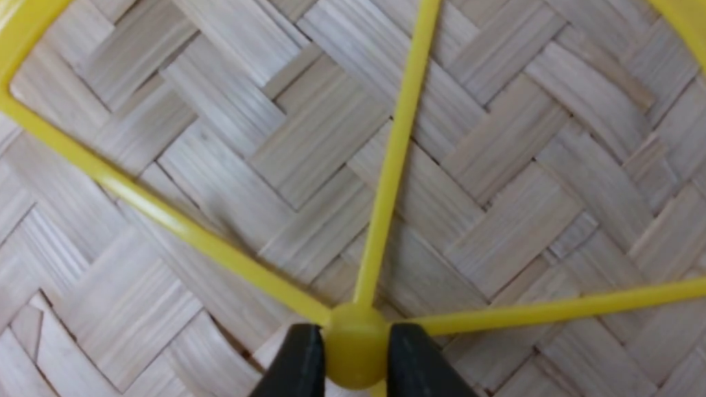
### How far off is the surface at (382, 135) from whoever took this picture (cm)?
14.4

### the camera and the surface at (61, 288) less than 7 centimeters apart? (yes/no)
no

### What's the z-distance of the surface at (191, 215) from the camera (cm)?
14.7

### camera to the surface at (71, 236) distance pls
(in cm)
15.2

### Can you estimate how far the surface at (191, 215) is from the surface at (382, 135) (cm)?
4.9

